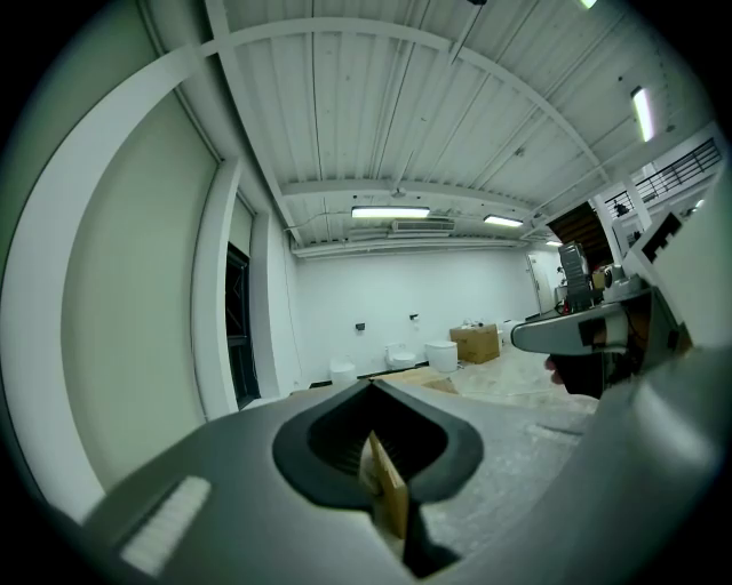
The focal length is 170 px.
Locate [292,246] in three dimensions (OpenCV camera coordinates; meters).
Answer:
(-1.353, -0.961, 2.911)

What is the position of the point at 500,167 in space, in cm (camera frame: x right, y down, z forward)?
(197.8, -197.6, 184.3)

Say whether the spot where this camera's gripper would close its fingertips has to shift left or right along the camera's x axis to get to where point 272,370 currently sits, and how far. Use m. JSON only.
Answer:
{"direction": "left", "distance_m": 0.980}

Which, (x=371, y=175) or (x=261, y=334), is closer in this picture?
(x=261, y=334)

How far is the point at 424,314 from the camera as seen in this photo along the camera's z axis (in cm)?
344.8

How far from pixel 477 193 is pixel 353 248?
235.3cm

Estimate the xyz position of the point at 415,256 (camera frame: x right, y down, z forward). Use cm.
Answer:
(104.8, -93.8, 364.9)

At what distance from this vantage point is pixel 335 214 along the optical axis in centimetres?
266.9

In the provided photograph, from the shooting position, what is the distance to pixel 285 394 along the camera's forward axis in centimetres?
168.2

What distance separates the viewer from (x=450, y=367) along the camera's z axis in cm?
274.6

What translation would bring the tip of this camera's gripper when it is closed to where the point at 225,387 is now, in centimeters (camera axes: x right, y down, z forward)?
(-87.1, 48.7, 71.0)

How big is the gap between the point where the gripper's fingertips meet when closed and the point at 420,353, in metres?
3.507

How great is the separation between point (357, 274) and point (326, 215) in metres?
1.258

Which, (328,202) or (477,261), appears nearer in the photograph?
(328,202)

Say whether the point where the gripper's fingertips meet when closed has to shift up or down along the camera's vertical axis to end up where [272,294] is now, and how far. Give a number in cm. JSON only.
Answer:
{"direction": "up", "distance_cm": 11.5}

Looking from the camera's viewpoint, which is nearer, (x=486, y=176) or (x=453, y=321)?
(x=486, y=176)

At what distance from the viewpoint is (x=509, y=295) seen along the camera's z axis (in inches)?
152.74

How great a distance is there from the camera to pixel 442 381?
0.995m

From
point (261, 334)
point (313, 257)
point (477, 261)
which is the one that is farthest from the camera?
point (477, 261)

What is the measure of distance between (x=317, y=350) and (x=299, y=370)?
27.32 inches

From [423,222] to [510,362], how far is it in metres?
2.975

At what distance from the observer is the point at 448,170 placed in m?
1.976

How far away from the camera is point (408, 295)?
3.470 metres

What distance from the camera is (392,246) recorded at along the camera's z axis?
3296 mm

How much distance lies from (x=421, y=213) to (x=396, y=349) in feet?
7.599

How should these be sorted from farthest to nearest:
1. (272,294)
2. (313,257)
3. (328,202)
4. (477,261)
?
(477,261), (313,257), (328,202), (272,294)

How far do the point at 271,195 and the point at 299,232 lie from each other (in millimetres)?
927
